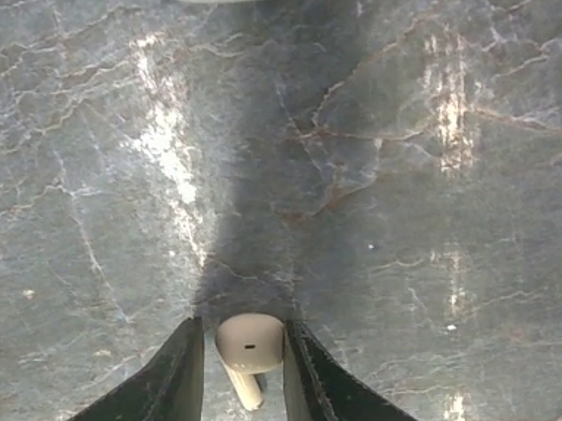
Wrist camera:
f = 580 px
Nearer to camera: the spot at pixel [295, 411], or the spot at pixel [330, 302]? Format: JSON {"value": "spot at pixel [295, 411]"}
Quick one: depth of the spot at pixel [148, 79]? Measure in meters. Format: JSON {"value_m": 0.128}
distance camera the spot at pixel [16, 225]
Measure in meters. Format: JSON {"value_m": 0.144}
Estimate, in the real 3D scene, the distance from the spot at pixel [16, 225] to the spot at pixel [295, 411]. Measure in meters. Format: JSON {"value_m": 0.087}
